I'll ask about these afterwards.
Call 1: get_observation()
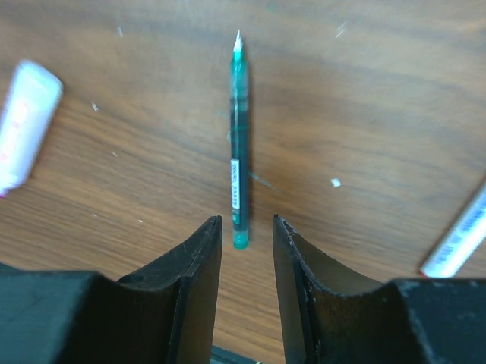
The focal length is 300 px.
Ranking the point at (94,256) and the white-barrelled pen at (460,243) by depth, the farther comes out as the point at (94,256).
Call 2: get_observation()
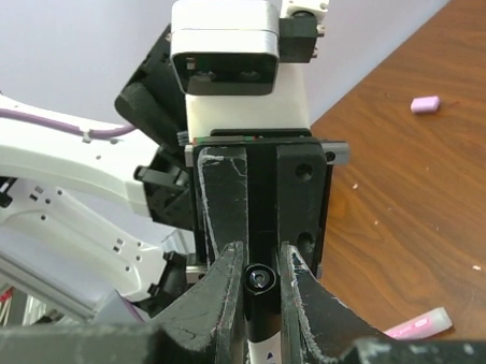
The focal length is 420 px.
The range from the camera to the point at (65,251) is 19 inches.
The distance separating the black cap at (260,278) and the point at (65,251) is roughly 16 inches.
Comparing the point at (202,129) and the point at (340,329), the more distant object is the point at (202,129).
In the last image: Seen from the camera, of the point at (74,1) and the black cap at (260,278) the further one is the point at (74,1).
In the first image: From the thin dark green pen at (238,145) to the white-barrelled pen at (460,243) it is 5 inches.
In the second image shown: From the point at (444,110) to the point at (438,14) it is 11 inches.
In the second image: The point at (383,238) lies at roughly 21 inches from the camera.
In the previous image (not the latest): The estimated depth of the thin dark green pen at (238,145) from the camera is 7 inches.
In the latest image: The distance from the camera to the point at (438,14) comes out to 32 inches.
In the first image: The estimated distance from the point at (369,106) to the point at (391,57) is 1 inch.
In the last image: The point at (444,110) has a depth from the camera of 24 inches.
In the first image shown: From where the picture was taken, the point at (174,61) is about 6 inches away.
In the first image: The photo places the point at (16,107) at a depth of 7 inches.
